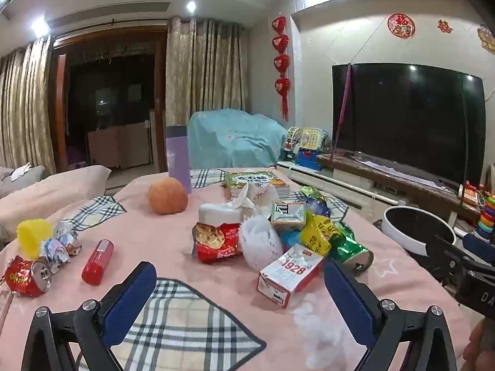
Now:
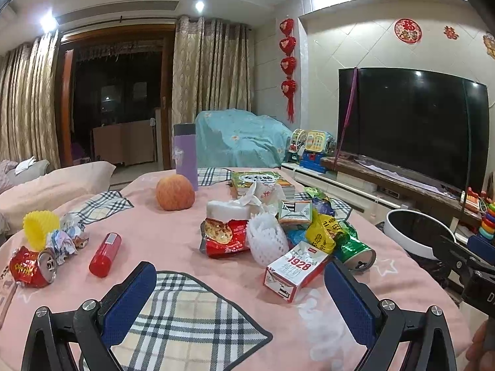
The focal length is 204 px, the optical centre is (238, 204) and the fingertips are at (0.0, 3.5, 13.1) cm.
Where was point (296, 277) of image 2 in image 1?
[290, 282]
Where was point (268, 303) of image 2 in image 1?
[262, 310]
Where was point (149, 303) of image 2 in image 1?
[141, 311]
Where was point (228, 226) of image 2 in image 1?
[220, 230]
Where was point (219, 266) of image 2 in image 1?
[212, 272]
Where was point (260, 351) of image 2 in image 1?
[254, 360]
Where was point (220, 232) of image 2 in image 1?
[212, 236]
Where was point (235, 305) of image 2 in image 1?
[228, 312]
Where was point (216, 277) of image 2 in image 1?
[209, 284]
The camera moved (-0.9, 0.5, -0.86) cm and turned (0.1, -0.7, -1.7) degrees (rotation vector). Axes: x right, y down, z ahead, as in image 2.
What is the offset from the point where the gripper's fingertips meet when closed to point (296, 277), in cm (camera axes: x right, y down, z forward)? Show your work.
Same point in image 1: (290, 282)
Lens distortion: small
With the camera's turn undone = (290, 282) rotated by (-0.1, 0.7, 1.7) degrees = (290, 284)
Shift in y = 284 - 277 = 7 px, too small to triangulate
Estimated depth ~ 21.7 cm
Right of the camera ~ 6.7 cm
Down from the camera ~ 8.5 cm
From the fingertips = (right, down, depth) - fingertips = (6.7, 8.5, 21.7) - (0.0, 3.5, 13.1) = (6.7, 5.0, 8.6) cm
Would closing now pinch that exact spot? no
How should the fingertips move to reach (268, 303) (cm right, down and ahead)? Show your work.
Same point in image 1: (262, 310)
Lens distortion: too large to triangulate
Estimated depth ~ 21.5 cm
Right of the camera ~ 3.5 cm
Down from the camera ~ 11.6 cm
From the fingertips = (right, down, depth) - fingertips = (3.5, 11.6, 21.5) - (0.0, 3.5, 13.1) = (3.5, 8.1, 8.4) cm
Would closing now pinch that exact spot? no
